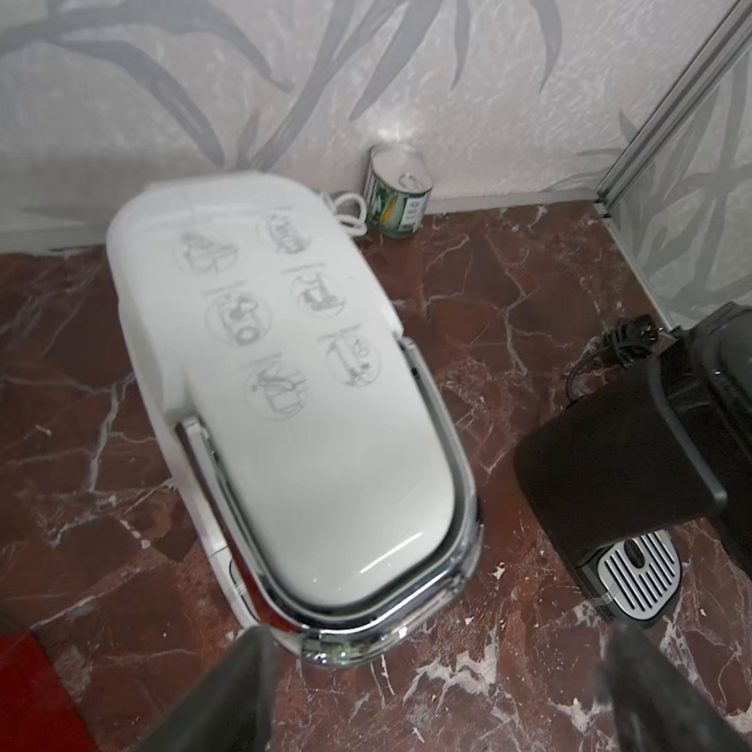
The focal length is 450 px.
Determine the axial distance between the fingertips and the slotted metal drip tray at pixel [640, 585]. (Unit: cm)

25 centimeters

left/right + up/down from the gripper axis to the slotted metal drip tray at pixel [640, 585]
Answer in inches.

Right: 8 inches, down: 10 inches

